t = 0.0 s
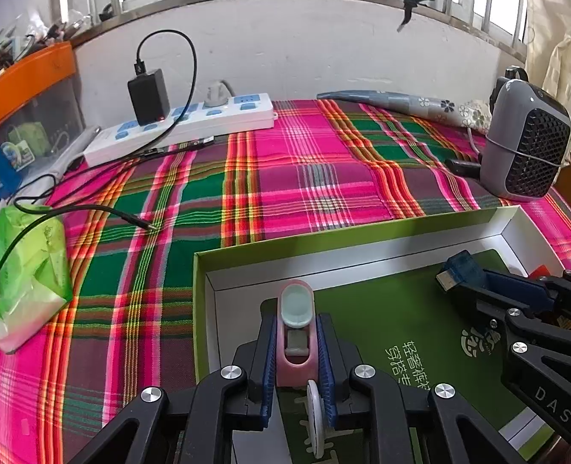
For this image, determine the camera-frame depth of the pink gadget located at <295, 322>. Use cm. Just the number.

10.7

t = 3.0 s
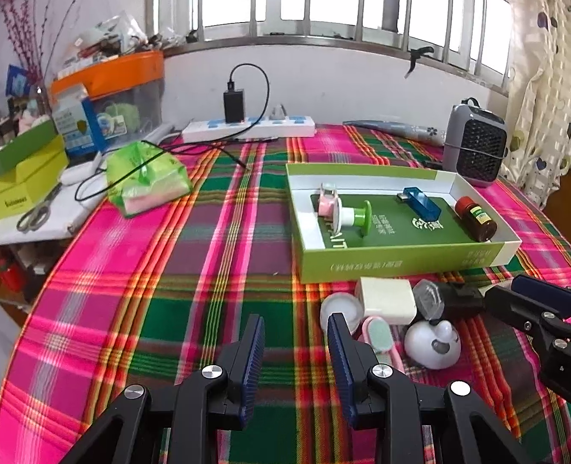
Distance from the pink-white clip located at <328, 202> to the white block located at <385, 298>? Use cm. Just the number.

12.0

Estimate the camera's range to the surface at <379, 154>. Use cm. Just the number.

42.7

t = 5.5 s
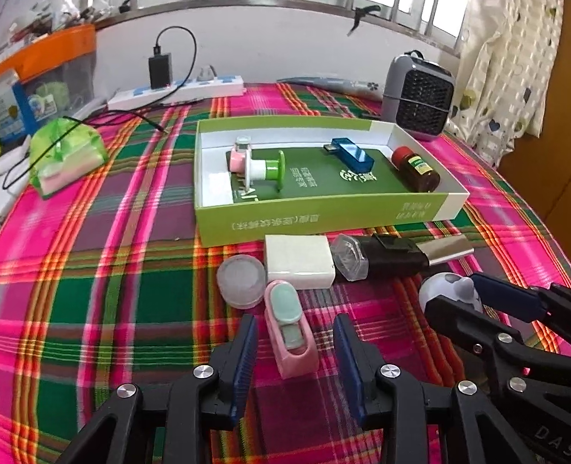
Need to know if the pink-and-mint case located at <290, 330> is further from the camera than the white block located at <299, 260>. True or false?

False.

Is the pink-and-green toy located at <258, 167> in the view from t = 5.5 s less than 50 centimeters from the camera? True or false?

True.

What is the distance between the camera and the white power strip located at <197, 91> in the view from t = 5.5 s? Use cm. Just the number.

39.3

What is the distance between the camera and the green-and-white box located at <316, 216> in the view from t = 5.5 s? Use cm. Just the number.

17.5

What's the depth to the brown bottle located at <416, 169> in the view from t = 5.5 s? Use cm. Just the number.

23.5

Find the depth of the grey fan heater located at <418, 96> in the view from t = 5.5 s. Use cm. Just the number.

31.3

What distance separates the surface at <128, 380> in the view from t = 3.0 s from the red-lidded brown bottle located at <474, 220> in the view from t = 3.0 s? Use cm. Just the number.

35.1

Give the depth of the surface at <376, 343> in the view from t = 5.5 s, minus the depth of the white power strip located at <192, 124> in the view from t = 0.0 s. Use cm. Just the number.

-13.8

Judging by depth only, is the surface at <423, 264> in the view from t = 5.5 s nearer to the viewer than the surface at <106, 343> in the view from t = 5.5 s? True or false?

False.

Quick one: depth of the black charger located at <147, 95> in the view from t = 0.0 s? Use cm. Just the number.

25.2

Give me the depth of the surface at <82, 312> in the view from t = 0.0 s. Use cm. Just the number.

13.4

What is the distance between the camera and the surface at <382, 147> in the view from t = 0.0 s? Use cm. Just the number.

27.0

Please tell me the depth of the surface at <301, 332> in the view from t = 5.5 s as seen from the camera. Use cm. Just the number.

11.9

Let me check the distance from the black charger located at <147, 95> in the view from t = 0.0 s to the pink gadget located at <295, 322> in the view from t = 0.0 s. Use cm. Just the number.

30.2

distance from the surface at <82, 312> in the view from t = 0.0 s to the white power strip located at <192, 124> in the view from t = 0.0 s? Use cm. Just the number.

22.8

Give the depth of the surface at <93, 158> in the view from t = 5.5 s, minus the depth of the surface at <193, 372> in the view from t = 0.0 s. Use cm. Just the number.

11.1

